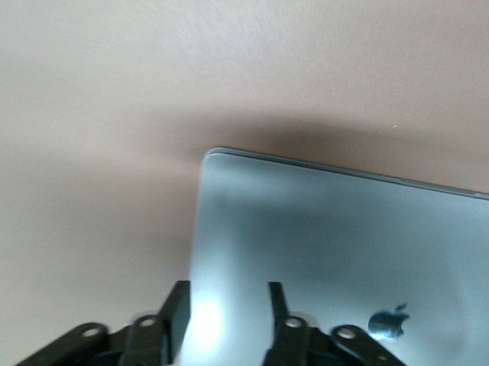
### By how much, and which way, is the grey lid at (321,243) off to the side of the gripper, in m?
right 0.06

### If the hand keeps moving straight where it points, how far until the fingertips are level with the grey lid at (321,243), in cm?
4

